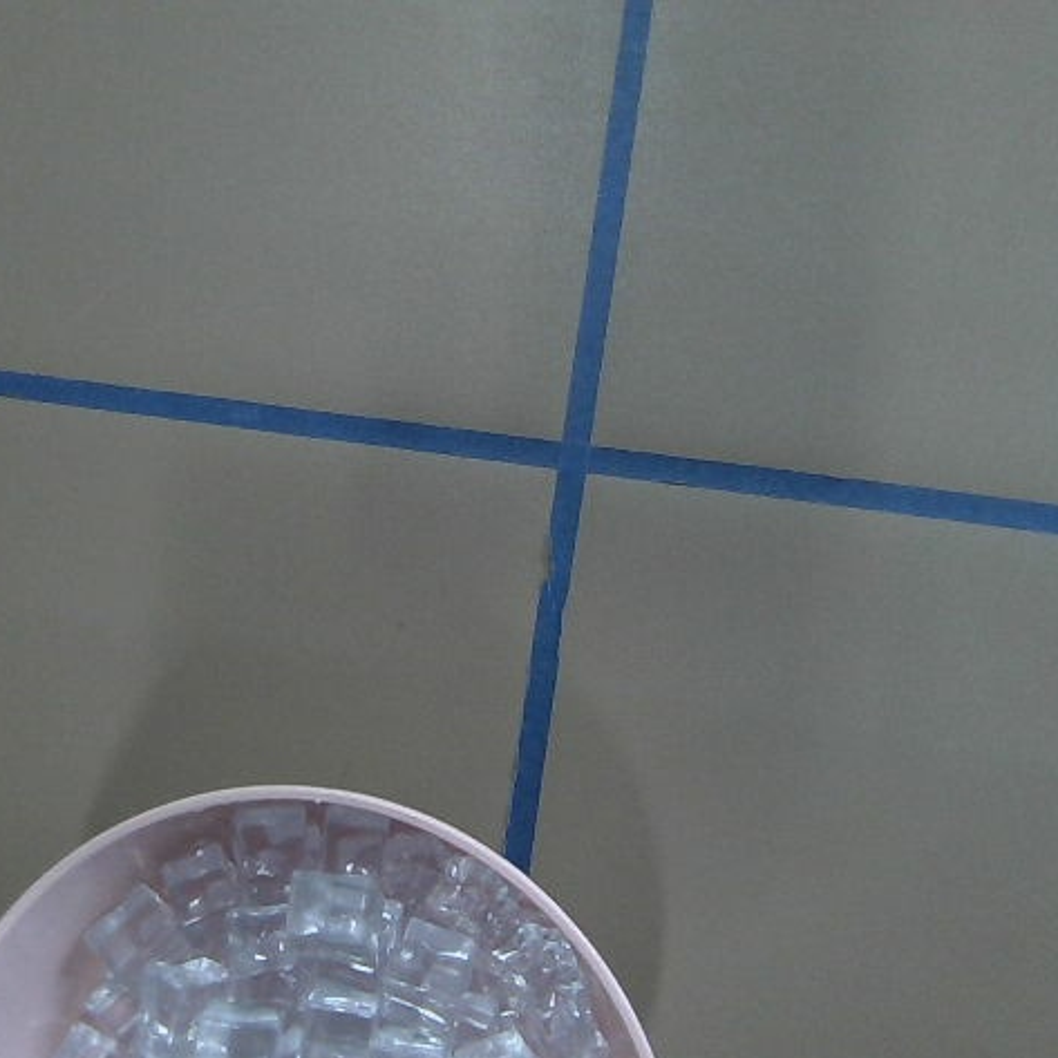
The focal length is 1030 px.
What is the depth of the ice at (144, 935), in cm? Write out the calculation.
Actual size ≈ 2.5 cm
Edges: (109, 967), (171, 912)
Size in pixels = √((171 - 109)² + (967 - 912)²) = 83 px
Depth = focal length × actual size / size in pixels = 1030 × 2.5 / 83 = 31.0 cm
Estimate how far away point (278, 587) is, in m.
0.38
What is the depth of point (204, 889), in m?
0.33
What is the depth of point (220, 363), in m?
0.39
